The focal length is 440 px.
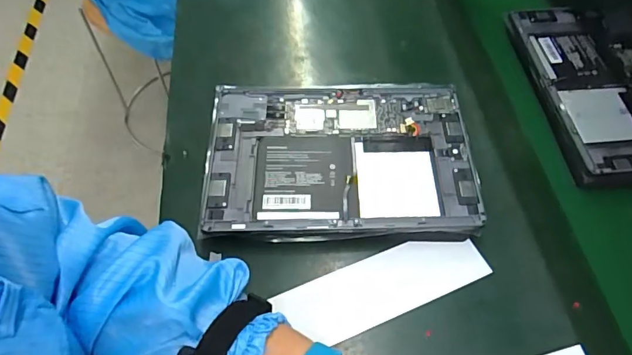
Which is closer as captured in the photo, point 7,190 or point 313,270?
point 7,190

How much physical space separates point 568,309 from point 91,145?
1.368 meters

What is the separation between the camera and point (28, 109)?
144.7 centimetres

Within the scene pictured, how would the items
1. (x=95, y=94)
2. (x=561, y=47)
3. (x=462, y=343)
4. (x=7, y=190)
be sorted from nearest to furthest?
1. (x=7, y=190)
2. (x=462, y=343)
3. (x=561, y=47)
4. (x=95, y=94)

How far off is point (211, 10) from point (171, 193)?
0.987 feet

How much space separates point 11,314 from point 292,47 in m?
0.420

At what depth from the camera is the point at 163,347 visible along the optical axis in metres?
0.297

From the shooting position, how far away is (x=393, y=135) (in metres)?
0.451

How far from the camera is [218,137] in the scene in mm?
448

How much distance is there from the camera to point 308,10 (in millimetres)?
601

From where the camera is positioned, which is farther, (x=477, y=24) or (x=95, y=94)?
(x=95, y=94)

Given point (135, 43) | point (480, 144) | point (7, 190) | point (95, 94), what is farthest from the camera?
point (95, 94)

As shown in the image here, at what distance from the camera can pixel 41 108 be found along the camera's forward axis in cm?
144.6

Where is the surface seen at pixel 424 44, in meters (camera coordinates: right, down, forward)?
(0.138, -0.169, 0.550)

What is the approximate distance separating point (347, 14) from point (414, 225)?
0.340 metres

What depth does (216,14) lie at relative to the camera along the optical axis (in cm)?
61.6

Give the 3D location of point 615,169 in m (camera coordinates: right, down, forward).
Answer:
(0.301, -0.008, 0.427)

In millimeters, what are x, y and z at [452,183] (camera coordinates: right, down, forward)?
(133, 5, 419)

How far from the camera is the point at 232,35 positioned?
0.597m

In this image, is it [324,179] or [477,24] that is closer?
[324,179]

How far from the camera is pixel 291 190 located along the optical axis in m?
0.418

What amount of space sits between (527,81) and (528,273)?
0.234 m

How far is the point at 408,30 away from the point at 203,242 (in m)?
0.371
